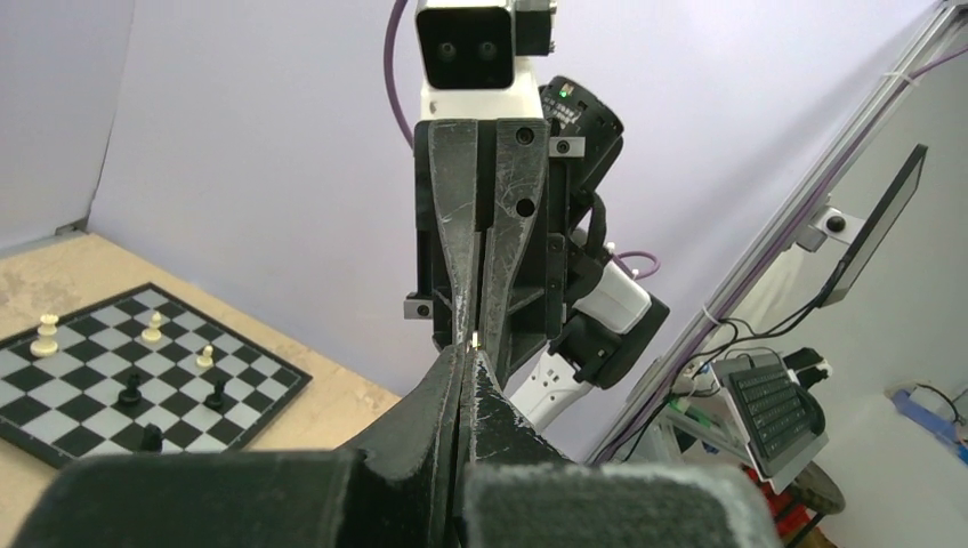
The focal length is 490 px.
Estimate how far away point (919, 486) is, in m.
2.174
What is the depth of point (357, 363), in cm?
92.9
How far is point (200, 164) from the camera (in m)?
0.841
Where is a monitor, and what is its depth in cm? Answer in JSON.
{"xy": [895, 199], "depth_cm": 56.3}
